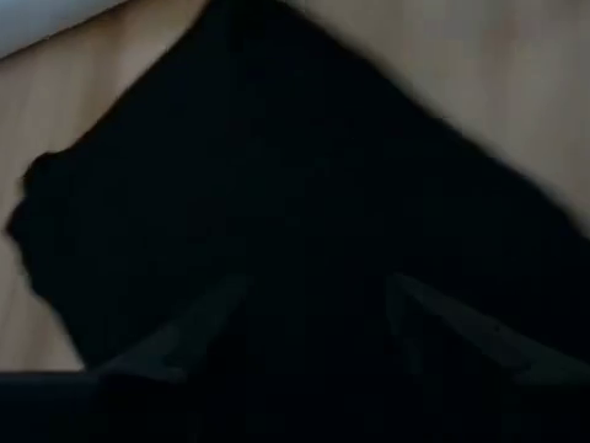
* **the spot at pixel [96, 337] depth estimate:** 23.6 cm.
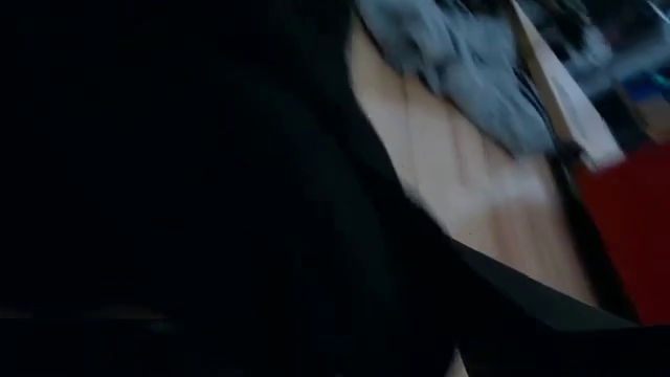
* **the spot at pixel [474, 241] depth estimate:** 29.5 cm.
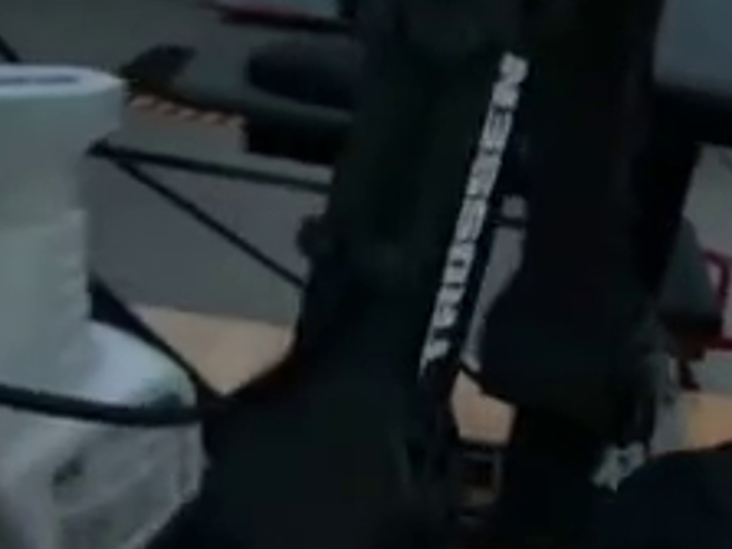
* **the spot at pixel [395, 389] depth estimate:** 30.9 cm.
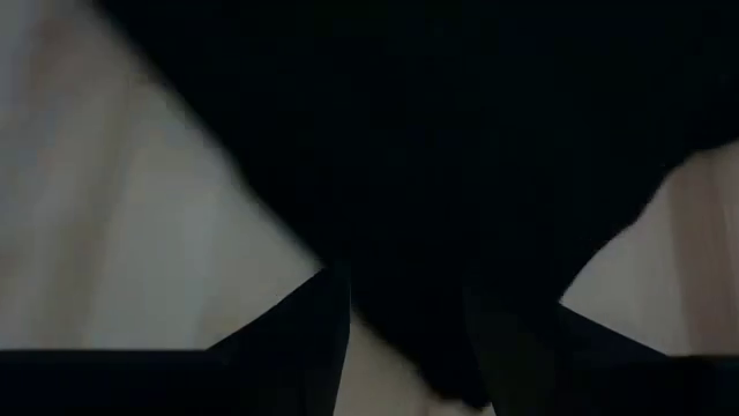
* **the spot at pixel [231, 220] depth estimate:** 15.1 cm.
